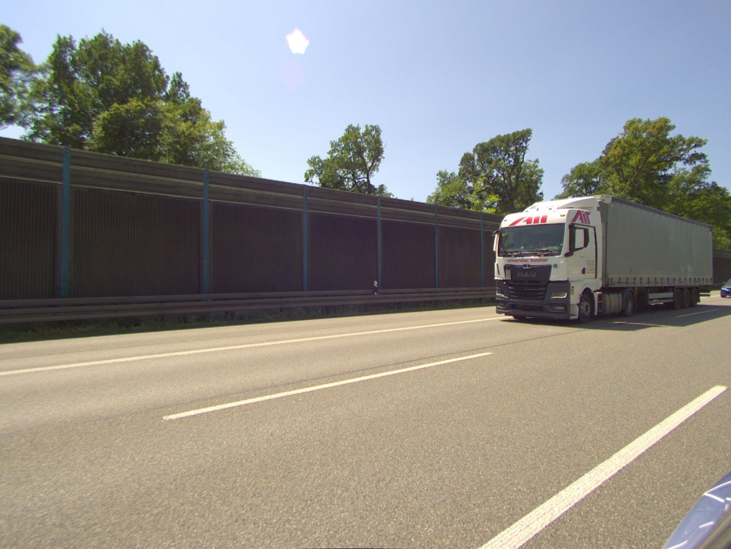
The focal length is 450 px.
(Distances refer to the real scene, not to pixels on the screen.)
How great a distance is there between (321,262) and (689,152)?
64474mm

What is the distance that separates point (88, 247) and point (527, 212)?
13.2 m

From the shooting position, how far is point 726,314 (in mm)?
16878

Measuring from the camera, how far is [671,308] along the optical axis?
20097 millimetres

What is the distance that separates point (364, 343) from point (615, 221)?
35.0ft

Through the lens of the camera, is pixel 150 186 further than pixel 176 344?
Yes

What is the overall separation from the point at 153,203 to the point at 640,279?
16.9 meters

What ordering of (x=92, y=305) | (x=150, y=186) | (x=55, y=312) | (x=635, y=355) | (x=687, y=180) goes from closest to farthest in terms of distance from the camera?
1. (x=635, y=355)
2. (x=55, y=312)
3. (x=92, y=305)
4. (x=150, y=186)
5. (x=687, y=180)

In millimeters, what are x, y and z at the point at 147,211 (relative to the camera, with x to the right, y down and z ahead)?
(-6713, -1862, 13745)

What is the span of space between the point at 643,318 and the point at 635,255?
7.84 ft

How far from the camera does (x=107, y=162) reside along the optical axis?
13099 mm

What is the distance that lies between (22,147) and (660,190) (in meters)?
73.7

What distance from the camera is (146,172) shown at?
545 inches

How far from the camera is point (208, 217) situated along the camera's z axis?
49.6 ft

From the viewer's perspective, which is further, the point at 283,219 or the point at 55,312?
the point at 283,219

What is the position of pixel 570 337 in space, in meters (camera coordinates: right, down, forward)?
(4.75, 1.40, 10.68)

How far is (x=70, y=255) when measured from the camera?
40.6 ft

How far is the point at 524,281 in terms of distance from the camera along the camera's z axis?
14381mm

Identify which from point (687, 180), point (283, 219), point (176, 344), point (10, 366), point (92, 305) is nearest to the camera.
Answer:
point (10, 366)

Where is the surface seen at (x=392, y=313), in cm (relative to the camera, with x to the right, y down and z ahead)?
(101, 142, 1710)

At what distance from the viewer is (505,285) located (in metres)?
14.8

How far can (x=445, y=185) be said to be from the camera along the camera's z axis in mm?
77228

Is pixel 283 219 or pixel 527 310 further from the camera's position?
pixel 283 219
